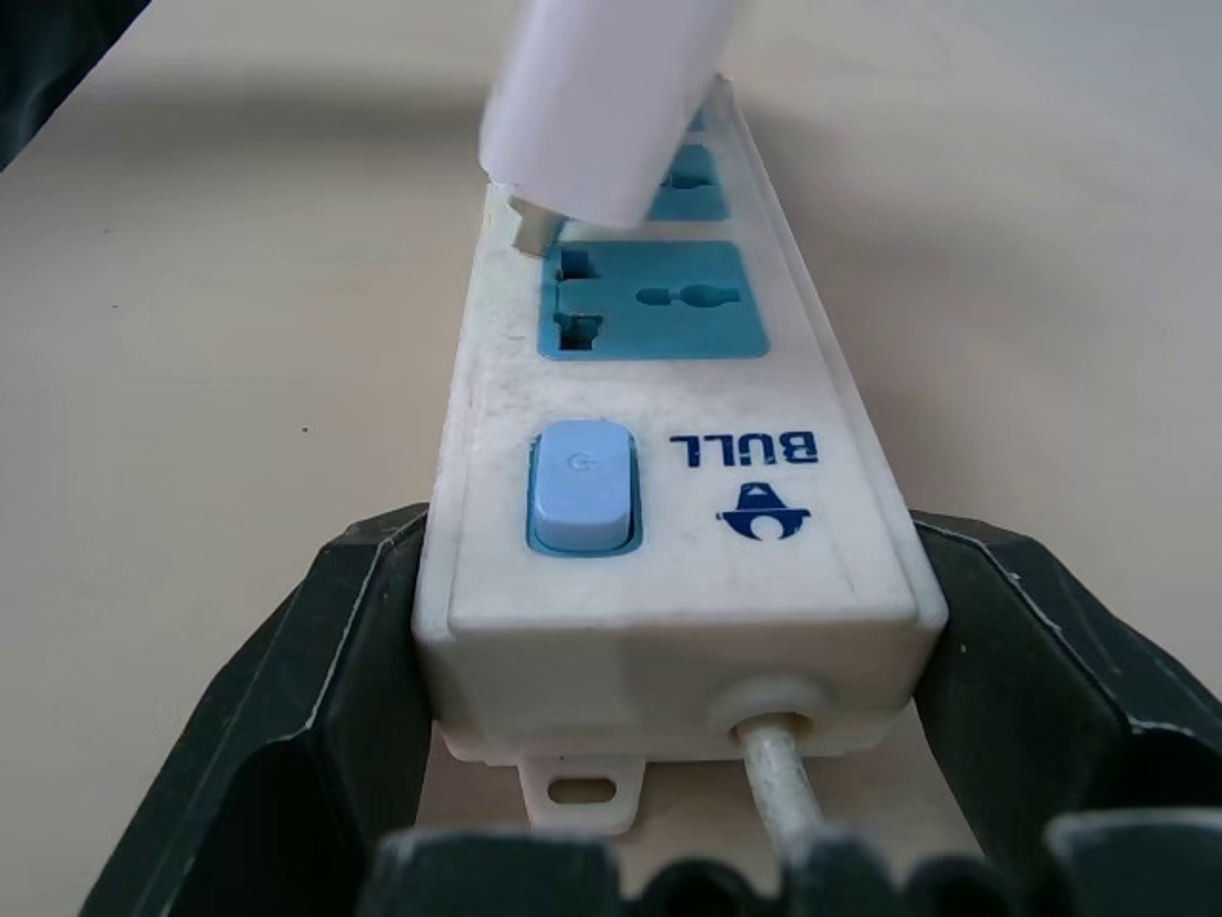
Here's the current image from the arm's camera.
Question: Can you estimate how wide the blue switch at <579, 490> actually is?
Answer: 1.1 cm.

